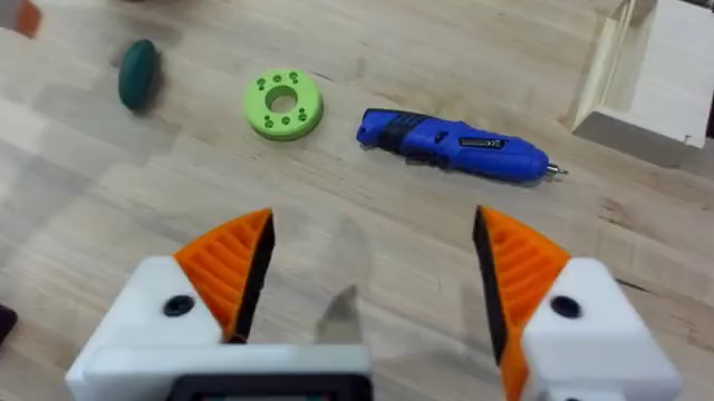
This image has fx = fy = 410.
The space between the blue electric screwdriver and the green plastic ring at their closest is 5.1 centimeters.
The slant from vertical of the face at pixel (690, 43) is 89°.
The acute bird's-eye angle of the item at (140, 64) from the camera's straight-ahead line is 10°.
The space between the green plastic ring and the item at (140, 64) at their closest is 11.4 centimeters.
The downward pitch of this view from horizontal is 72°.
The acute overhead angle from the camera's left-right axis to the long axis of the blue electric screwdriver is 15°.
